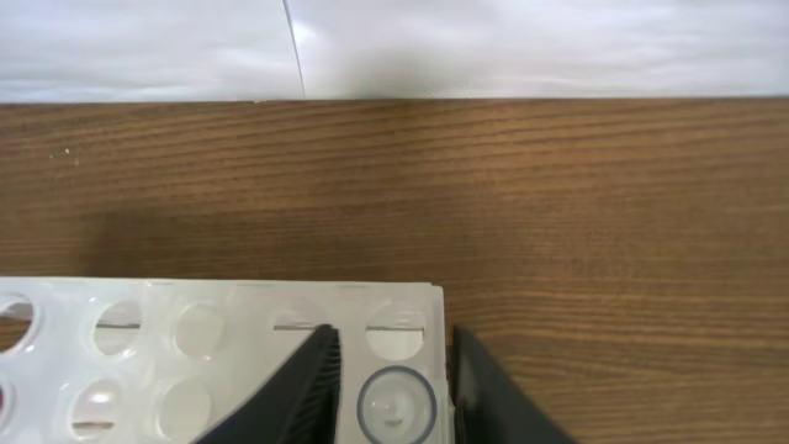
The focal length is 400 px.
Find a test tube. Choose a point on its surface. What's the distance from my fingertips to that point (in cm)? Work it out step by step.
Where the fingertips would meet: pixel (396, 346), depth ≈ 9.8 cm
Test tube: pixel (397, 403), depth ≈ 11.5 cm
Ahead = object depth − fingertip depth = 11.5 − 9.8 = 1.7 cm
Right of the fingertips ≈ 0.0 cm
Down from the fingertips ≈ 2.2 cm
Straight-line distance = √(ahead² + right² + down²) = √(1.7² + 0.0² + 2.2²) = 2.8 cm
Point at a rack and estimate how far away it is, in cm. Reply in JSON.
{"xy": [185, 358], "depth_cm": 12.0}
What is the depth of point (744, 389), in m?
0.210
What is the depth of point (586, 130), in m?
0.272
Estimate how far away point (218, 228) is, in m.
0.235
